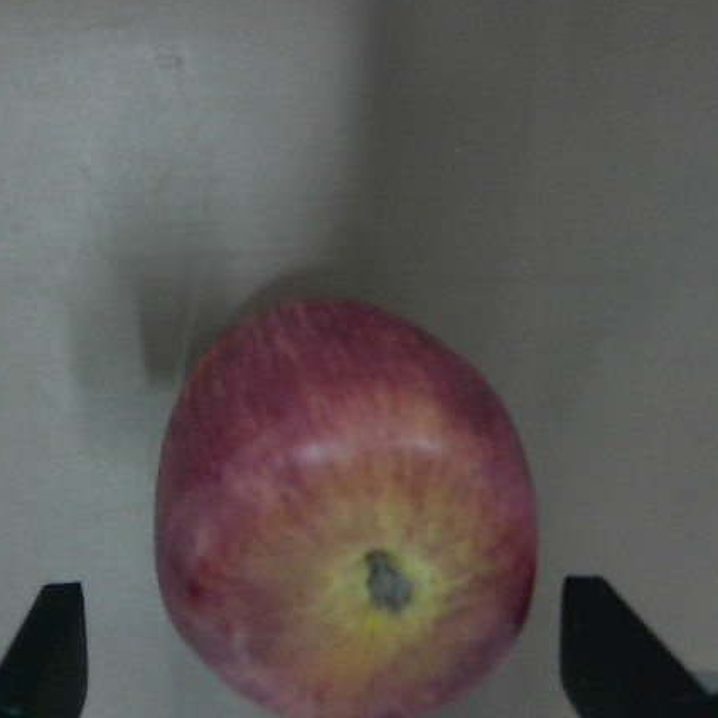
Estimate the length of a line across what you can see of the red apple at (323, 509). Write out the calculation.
Physical size ~ 7.2 cm
Opposite edges: (155, 509), (535, 509)
Size in the image = 535 - 155 = 380 px
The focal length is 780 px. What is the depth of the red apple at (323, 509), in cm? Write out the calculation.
Depth = focal length * physical size / size in the image = 780 * 7.2 / 380 = 14.8 cm
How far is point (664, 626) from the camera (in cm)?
19.1
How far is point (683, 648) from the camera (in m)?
0.193
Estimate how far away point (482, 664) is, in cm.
14.6
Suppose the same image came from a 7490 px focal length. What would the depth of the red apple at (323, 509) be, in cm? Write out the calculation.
Depth = focal length * physical size / size in the image = 7490 * 7.2 / 380 = 141.9 cm
